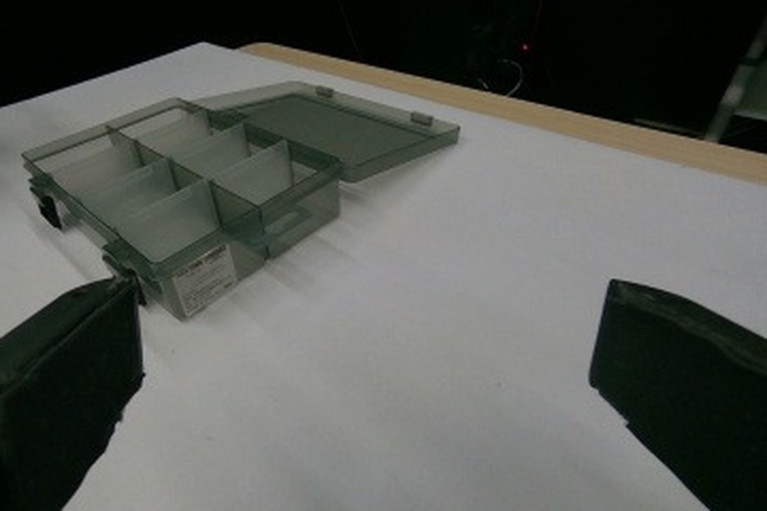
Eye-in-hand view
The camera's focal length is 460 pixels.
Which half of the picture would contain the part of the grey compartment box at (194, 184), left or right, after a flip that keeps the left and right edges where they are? Left
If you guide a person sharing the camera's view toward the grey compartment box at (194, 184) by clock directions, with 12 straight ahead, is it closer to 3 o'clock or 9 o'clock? 9 o'clock
